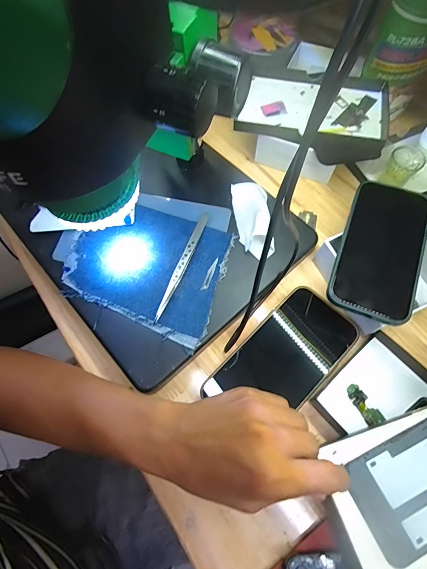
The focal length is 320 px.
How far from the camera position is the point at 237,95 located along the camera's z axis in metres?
0.26

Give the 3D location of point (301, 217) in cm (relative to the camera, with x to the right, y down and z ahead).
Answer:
(11.0, -8.4, 40.3)

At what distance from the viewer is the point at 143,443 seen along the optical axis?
0.24 metres

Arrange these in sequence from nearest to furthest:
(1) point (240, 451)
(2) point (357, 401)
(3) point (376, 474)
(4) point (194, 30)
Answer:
(1) point (240, 451) → (4) point (194, 30) → (3) point (376, 474) → (2) point (357, 401)

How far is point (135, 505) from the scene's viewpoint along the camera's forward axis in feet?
1.26

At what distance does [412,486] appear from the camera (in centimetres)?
26.4

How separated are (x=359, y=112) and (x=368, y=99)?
1.21 inches

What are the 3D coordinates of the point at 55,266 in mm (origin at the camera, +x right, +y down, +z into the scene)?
(-178, -20, 353)

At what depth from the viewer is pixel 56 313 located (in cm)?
35.1

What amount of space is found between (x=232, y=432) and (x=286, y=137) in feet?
1.07

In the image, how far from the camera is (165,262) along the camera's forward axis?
1.144 ft

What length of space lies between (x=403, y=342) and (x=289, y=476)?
0.21 m

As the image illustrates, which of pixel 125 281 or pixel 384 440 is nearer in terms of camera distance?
pixel 384 440

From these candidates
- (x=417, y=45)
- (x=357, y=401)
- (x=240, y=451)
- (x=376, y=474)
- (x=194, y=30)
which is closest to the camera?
(x=240, y=451)

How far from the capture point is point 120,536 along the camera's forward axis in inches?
14.89

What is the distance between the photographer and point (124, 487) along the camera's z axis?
15.38 inches

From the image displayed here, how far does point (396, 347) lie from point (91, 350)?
321 mm

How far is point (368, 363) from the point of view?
12.81 inches

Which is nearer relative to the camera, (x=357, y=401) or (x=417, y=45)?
(x=357, y=401)

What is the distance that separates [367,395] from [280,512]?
132 millimetres

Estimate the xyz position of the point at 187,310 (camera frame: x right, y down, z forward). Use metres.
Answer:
(-0.027, 0.027, 0.328)

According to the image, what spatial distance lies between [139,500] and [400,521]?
11.01 inches

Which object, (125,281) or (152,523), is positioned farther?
(152,523)
